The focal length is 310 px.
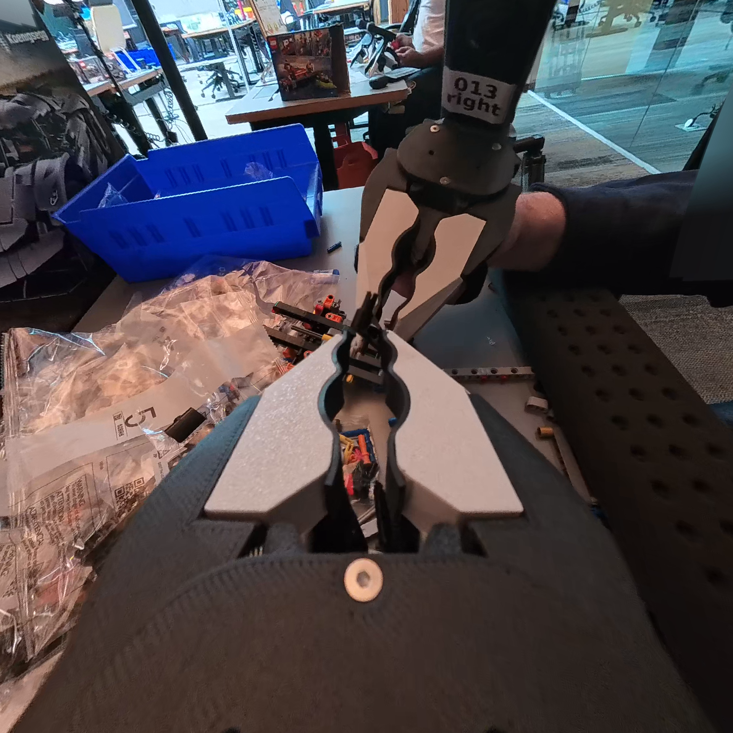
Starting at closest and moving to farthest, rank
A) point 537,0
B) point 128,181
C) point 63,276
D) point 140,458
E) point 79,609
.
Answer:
point 537,0 < point 79,609 < point 140,458 < point 63,276 < point 128,181

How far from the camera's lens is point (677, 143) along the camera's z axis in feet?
6.870

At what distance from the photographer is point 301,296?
33.6 cm

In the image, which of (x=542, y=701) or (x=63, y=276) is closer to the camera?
(x=542, y=701)

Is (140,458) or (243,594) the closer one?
(243,594)

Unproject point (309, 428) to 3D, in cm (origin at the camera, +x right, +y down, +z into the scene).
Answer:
(-1.5, 1.7, 8.2)

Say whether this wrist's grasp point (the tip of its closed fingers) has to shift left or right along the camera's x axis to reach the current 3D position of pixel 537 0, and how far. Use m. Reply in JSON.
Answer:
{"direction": "right", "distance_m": 0.068}

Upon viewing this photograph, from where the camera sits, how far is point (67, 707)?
0.040m

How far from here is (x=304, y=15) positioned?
4210mm

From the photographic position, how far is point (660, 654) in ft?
0.148

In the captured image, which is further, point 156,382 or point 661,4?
point 661,4

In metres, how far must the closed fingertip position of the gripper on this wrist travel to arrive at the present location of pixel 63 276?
0.449

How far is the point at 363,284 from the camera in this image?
0.573 feet

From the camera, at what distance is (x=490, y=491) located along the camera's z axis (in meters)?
0.067

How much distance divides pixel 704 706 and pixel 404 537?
140 mm

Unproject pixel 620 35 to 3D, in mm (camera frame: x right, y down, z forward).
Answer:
(2528, -3295, 3060)

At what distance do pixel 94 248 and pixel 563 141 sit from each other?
3.151 m

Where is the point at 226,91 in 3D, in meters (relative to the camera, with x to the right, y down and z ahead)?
(-1.990, -3.912, 4.374)

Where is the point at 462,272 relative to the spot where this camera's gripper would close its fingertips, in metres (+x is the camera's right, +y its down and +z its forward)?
(0.053, -0.037, 0.020)

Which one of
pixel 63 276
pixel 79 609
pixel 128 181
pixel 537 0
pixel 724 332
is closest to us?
pixel 537 0

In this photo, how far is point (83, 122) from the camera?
0.421 metres

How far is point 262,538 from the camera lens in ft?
0.201

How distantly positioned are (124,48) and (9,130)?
10.529 ft

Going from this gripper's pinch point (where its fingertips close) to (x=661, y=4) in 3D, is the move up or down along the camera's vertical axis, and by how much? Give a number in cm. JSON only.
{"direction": "up", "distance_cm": 344.8}

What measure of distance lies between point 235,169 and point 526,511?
610 millimetres

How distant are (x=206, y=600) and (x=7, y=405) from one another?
0.293 m

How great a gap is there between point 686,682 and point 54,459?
1.203ft
